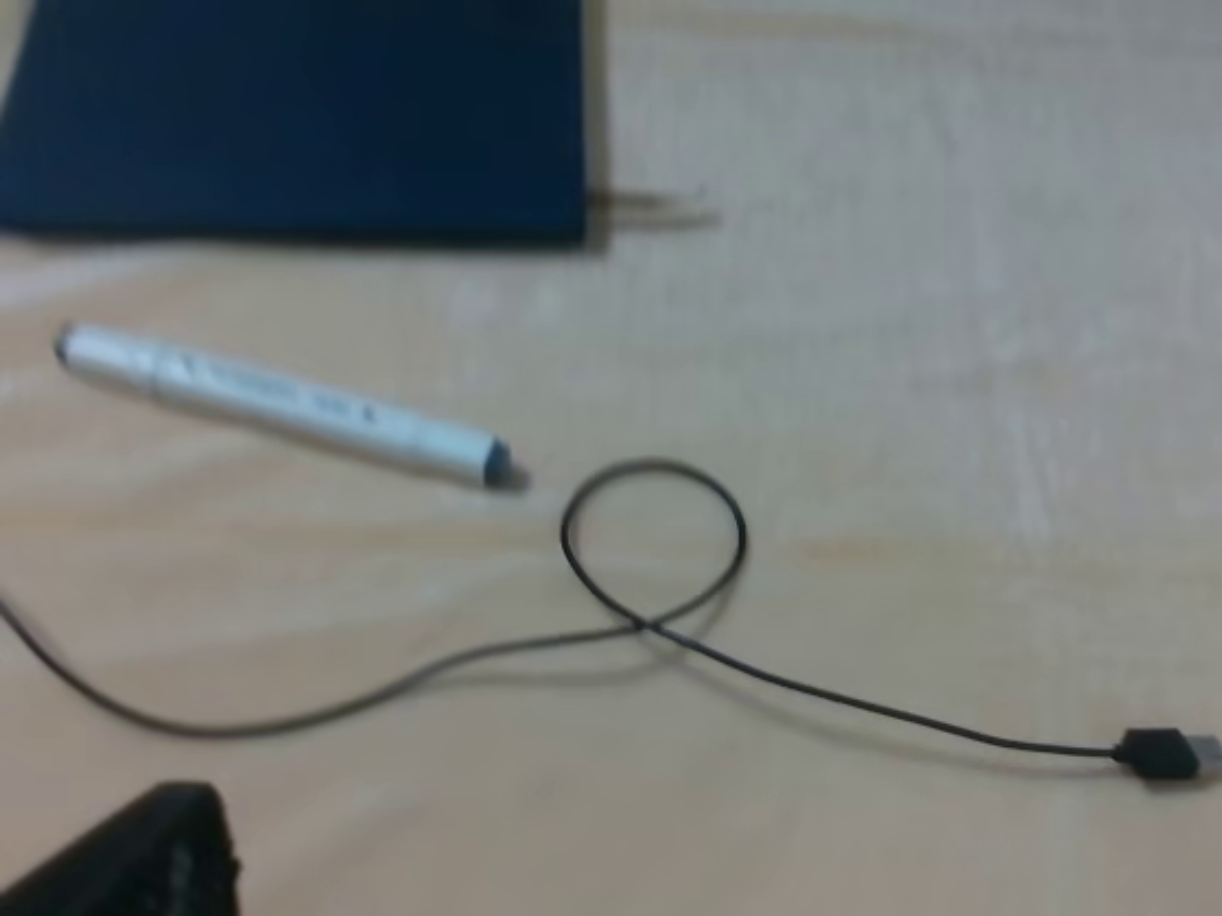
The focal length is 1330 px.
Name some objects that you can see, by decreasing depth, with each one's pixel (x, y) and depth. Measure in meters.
dark blue notebook: [436, 121], 0.507 m
white marker pen: [171, 374], 0.425 m

